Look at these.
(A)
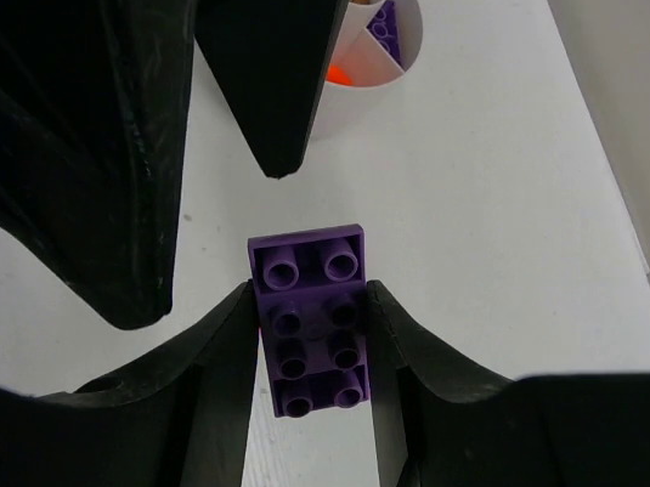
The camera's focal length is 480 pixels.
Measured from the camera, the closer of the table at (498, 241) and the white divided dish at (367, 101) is the white divided dish.
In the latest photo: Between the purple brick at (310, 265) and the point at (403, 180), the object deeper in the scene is the point at (403, 180).
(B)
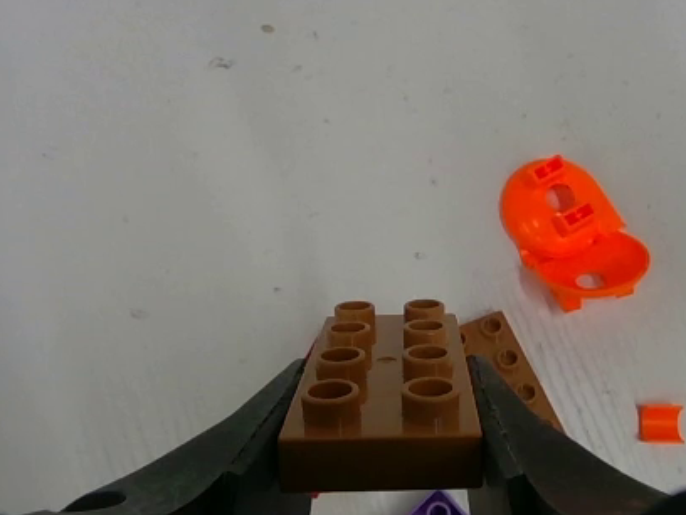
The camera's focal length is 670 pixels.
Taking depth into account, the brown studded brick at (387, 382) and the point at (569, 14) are 26cm apart.
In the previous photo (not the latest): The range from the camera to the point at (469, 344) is 40cm.
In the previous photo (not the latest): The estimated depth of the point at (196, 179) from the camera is 34cm.
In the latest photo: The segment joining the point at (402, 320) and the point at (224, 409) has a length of 15cm.
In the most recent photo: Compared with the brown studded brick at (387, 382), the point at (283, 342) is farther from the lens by 16cm.
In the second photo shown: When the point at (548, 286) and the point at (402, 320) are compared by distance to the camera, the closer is the point at (402, 320).
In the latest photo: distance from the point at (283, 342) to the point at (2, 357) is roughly 12cm
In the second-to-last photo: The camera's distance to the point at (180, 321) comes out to 31cm.
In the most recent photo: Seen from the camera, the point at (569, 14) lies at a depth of 32cm.
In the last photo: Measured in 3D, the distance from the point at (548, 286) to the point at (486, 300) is 3cm.
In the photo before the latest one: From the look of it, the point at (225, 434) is 10cm from the camera.
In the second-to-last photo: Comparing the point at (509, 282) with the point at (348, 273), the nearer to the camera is the point at (348, 273).
